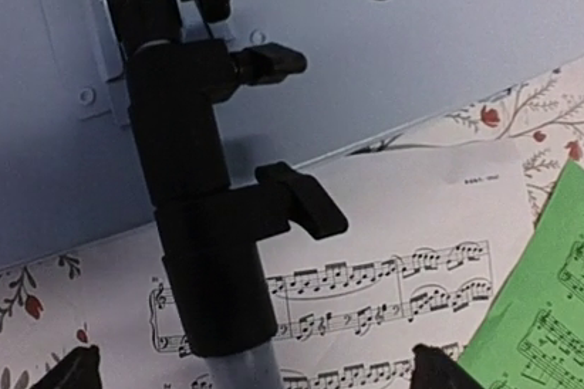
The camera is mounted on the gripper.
Q1. Which half of the photo should I crop off to remove the white sheet-music page located at (402,264), right or left? Answer in JSON.
A1. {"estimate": "right"}

Q2. If a robot that mixes up left and right were told to grab the one on the right in this view, which of the white sheet-music page located at (402,264) or the black clamp located at (211,222) would it grab? Answer in JSON.
A2. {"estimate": "the black clamp"}

